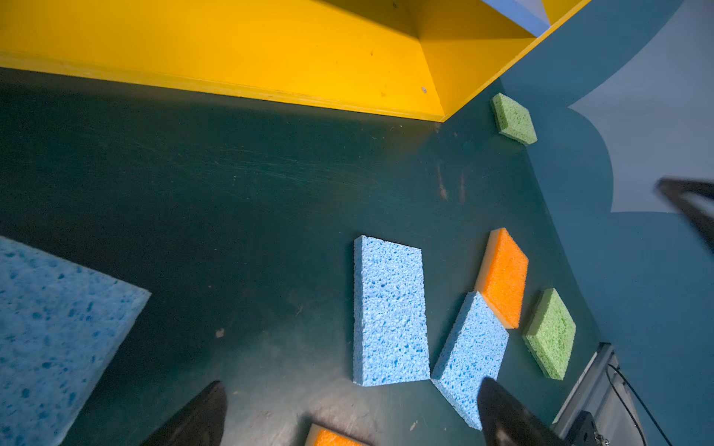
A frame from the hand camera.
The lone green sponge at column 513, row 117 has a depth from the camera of 0.476 m.
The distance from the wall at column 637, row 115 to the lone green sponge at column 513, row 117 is 0.185 m.
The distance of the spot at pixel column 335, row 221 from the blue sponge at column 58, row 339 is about 0.184 m.
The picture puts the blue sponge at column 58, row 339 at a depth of 0.122 m.
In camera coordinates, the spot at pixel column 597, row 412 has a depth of 0.420 m.
